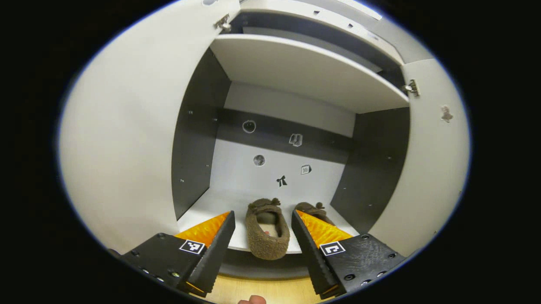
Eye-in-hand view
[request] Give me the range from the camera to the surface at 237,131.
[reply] approximately 41.6 centimetres
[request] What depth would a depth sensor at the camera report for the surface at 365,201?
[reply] approximately 31.6 centimetres
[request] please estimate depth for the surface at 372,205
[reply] approximately 27.9 centimetres
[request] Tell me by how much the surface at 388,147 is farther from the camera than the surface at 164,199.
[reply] approximately 10.9 centimetres
